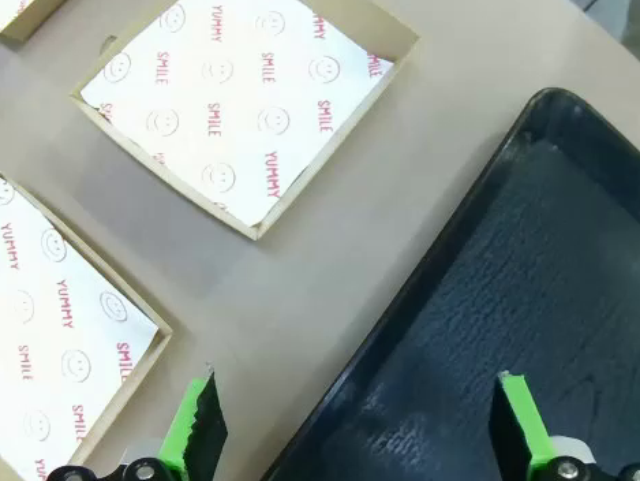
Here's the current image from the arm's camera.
Is the spot at (471,245) more distant from the camera than 50 centimeters?
=> no
Is the spot at (182,70) more distant from the camera than 46 centimeters?
=> no
Is the spot at (419,201) more distant from the camera than 10 centimeters?
=> yes
Is the spot at (461,454) more distant from the camera than 40 centimeters?
=> no
Is the spot at (142,339) more distant from the camera than 40 centimeters?
=> no
